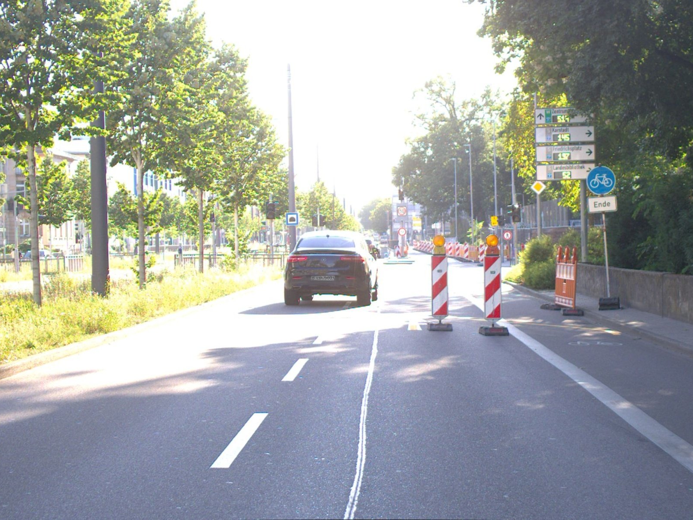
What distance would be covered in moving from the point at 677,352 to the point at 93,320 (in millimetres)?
8669

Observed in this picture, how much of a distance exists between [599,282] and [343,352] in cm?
1769

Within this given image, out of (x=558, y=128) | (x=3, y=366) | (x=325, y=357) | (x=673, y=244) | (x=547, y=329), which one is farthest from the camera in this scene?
(x=558, y=128)

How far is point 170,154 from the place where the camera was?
113 feet

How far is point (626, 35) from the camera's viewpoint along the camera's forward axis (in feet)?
83.0

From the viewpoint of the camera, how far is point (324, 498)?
29.2 ft

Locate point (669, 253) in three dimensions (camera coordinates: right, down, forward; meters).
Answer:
(7.52, -0.15, 34.51)

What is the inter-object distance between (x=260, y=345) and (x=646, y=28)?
11811 mm

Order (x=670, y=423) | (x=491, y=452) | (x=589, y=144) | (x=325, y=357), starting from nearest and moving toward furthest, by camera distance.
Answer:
(x=491, y=452)
(x=670, y=423)
(x=325, y=357)
(x=589, y=144)

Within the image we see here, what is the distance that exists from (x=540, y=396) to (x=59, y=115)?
1190 centimetres

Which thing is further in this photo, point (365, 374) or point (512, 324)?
point (512, 324)

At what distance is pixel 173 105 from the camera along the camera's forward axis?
3334cm

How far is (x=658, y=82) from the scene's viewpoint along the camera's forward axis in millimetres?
30651

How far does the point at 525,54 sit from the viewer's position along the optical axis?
128ft

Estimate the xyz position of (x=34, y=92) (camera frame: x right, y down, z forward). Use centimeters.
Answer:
(-478, -253, 2274)

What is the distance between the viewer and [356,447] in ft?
36.4

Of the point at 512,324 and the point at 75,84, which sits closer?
the point at 75,84

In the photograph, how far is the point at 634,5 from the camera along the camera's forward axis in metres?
24.7

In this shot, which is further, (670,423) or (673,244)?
(673,244)

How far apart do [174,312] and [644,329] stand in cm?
965

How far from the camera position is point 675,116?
29941 millimetres

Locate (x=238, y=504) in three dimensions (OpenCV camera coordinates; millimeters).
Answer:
(-636, 1428, 8748)

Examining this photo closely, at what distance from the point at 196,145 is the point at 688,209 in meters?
11.0
